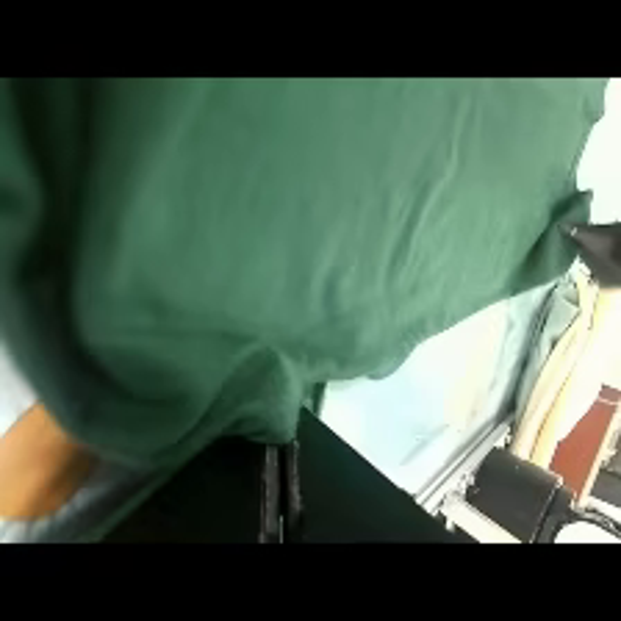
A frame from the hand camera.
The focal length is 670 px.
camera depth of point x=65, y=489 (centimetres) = 18.6
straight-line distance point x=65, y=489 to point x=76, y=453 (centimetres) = 1.1
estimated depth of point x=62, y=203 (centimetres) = 15.0
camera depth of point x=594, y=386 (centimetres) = 80.6
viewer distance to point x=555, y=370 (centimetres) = 74.6
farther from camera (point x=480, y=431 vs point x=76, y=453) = point x=480, y=431
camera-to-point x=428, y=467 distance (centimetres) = 53.5
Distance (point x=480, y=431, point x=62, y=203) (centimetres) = 59.2
